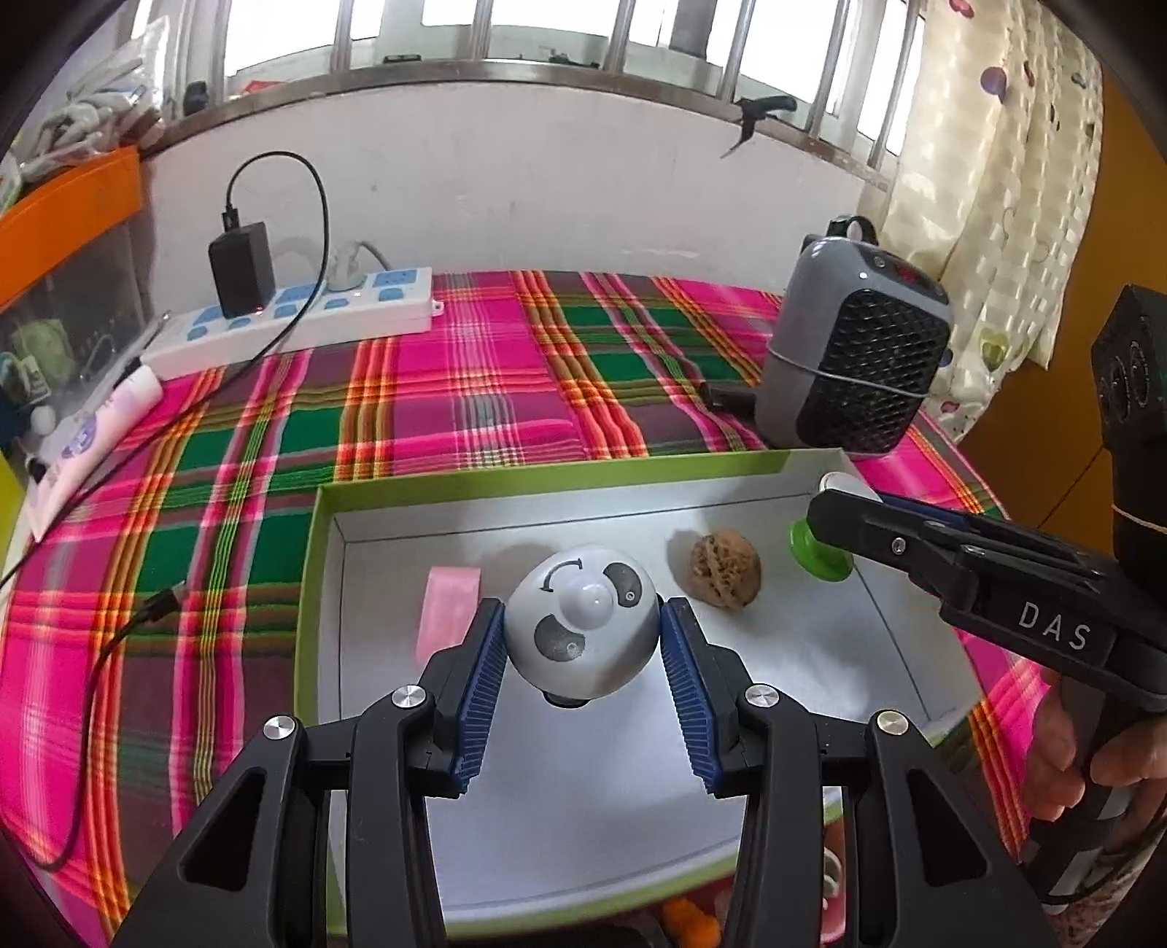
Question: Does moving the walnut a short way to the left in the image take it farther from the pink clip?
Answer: no

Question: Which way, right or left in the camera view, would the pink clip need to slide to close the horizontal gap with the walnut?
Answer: right

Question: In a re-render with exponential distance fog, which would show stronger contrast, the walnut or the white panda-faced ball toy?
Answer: the white panda-faced ball toy

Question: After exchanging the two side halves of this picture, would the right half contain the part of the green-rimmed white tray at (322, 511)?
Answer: yes

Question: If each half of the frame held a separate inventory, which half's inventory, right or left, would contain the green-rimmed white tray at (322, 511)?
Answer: left

